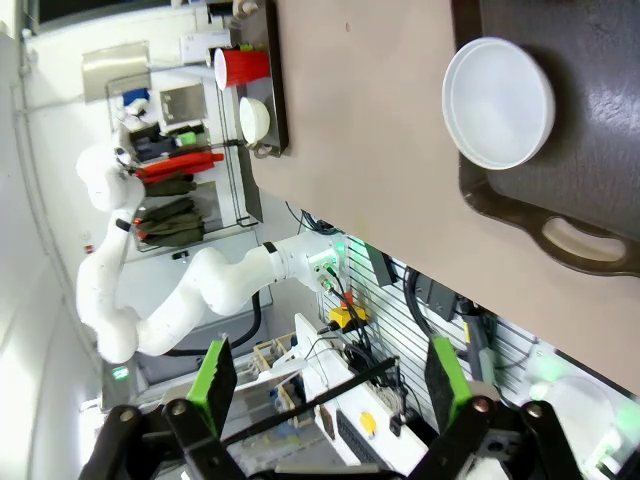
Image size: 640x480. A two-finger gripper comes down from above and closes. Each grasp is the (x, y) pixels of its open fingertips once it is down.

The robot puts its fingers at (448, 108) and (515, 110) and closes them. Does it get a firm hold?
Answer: Yes

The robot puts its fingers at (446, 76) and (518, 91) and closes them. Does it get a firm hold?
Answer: Yes

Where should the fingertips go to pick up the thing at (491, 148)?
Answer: [[520, 77], [563, 52]]

